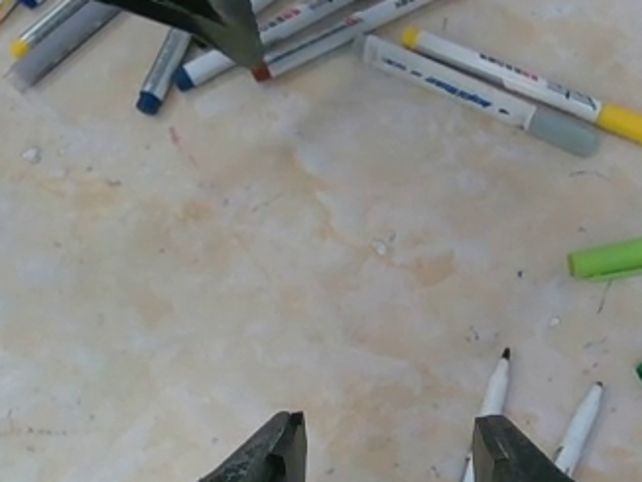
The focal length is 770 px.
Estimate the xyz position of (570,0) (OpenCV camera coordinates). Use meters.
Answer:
(0.123, -0.118, 0.382)

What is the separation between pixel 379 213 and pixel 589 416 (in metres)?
0.129

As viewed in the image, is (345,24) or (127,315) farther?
(345,24)

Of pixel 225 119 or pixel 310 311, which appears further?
pixel 225 119

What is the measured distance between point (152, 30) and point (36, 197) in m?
0.100

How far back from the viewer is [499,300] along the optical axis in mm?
332

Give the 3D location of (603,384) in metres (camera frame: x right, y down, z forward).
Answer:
(0.120, 0.061, 0.313)

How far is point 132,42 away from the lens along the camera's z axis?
402 millimetres

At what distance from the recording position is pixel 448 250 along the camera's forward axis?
34.3 cm

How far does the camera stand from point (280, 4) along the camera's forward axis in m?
0.399

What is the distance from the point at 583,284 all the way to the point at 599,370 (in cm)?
3.9

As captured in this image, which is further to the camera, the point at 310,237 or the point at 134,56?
the point at 134,56

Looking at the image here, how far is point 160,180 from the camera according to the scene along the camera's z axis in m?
0.373

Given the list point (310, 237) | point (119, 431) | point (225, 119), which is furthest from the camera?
point (225, 119)

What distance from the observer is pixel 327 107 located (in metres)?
0.376

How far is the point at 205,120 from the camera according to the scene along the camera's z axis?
15.02 inches

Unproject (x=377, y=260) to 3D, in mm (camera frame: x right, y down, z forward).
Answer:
(26, 9, 345)

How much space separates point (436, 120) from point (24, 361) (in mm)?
214

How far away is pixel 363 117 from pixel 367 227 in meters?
0.056

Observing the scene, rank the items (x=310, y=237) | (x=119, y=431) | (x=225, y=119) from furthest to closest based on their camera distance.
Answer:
(x=225, y=119), (x=310, y=237), (x=119, y=431)

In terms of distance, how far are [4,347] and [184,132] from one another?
0.126m

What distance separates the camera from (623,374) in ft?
1.028

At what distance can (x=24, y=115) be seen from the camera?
0.394 metres
